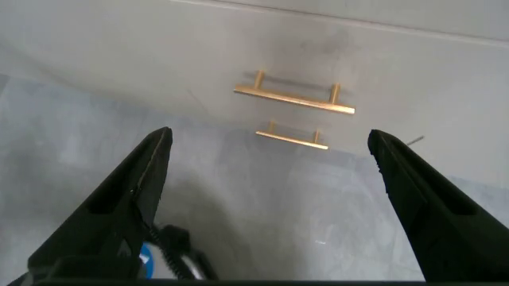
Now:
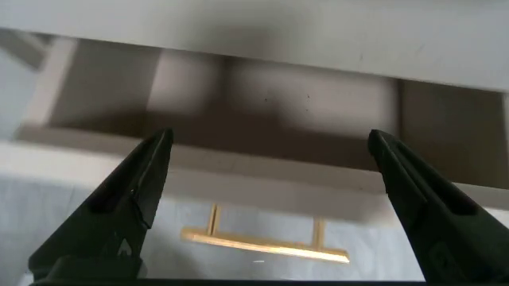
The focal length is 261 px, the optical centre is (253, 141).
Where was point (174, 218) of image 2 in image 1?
[212, 168]
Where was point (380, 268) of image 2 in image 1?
[396, 237]
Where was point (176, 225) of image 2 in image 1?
[214, 174]
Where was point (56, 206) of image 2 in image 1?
[120, 148]
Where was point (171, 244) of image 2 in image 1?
[208, 189]
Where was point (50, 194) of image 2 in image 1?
[116, 137]
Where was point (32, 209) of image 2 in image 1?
[102, 148]
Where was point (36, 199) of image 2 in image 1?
[105, 140]
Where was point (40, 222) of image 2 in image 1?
[108, 159]
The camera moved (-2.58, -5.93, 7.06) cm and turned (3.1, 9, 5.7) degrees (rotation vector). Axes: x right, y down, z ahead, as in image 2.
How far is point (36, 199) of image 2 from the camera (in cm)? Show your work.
Match in image 1: (105, 140)
Lens distortion: small
Corrected for the turn = (105, 140) rotated by (-3.1, -9, -5.7) degrees = (46, 173)
Disparity in y = 173 - 199 = -26 px
Pixels from centre = 173 - 141 = 32 px
Depth = (focal length * move down - pixels from centre * move ahead) / disparity = (261 * (-5.93) - 32 * 7.06) / (-26) = (-1547.73 - 225.92) / (-26) = -1773.65 / (-26) = 68.2 cm
